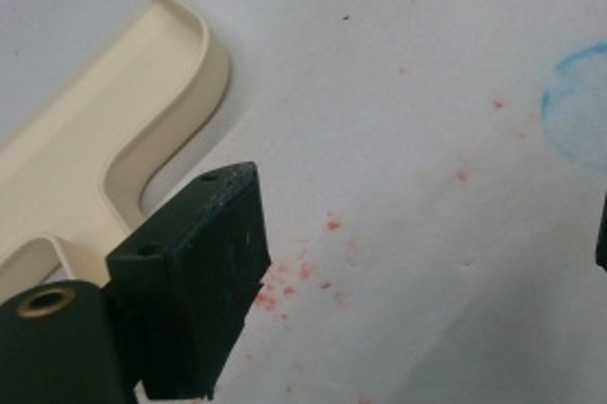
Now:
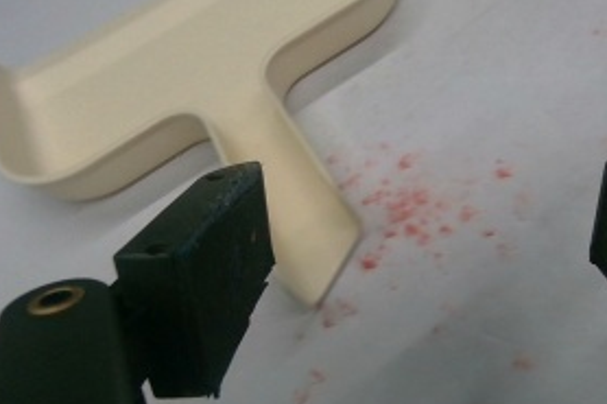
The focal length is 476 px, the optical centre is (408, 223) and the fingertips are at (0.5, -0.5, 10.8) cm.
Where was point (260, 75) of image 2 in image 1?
[100, 188]
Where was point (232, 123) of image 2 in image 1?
[78, 240]
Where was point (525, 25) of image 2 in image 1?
[341, 78]
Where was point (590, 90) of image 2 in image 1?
[401, 127]
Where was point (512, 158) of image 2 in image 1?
[339, 208]
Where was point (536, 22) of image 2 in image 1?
[350, 74]
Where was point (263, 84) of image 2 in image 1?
[102, 196]
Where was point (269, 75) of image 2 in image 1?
[109, 186]
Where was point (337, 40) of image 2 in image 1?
[176, 133]
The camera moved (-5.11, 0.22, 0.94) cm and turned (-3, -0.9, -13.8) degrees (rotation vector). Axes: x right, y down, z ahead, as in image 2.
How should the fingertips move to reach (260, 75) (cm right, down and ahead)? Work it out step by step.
Match in image 1: (100, 188)
Lens distortion: small
With the camera's turn undone = (100, 188) rotated by (3, 0.9, 13.8) degrees = (128, 92)
Disparity in x = 128 − 260 = -132 px
Pixels from centre = 128 − 408 = -280 px
Depth = (focal length × move right − pixels from centre × move ahead) ÷ disparity = (476 × (-5.11) − (-280) × 0.94) ÷ (-132) = (-2432.36 − (-263.2)) ÷ (-132) = -2169.16 ÷ (-132) = 16.4 cm
Right of the camera = (x − centre x) × depth ÷ focal length = (260 − 408) × 16.4 ÷ 476 = -5.1 cm
Down from the camera = (y − centre y) × depth ÷ focal length = (75 − 223) × 16.4 ÷ 476 = -5.1 cm
From the fingertips = (right, down, depth) − fingertips = (-5.1, -5.1, 16.4) − (0.5, -0.5, 10.8) = (-5.6, -4.6, 5.6) cm
If I closed now, would that point be between the fingertips? no
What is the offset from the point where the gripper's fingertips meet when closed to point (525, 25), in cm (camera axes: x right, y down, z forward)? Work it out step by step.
Match in image 1: (341, 78)
Lens distortion: small
With the camera's turn undone = (341, 78) rotated by (3, 0.9, 13.8) degrees = (388, 40)
Disparity in x = 388 − 525 = -137 px
Pixels from centre = 388 − 408 = -20 px
Depth = (focal length × move right − pixels from centre × move ahead) ÷ disparity = (476 × (-5.11) − (-20) × 0.94) ÷ (-137) = (-2432.36 − (-18.8)) ÷ (-137) = -2413.56 ÷ (-137) = 17.6 cm
Right of the camera = (x − centre x) × depth ÷ focal length = (525 − 408) × 17.6 ÷ 476 = 4.3 cm
Down from the camera = (y − centre y) × depth ÷ focal length = (25 − 223) × 17.6 ÷ 476 = -7.3 cm
From the fingertips = (right, down, depth) − fingertips = (4.3, -7.3, 17.6) − (0.5, -0.5, 10.8) = (3.8, -6.8, 6.8) cm
If I closed now, would that point be between the fingertips? no
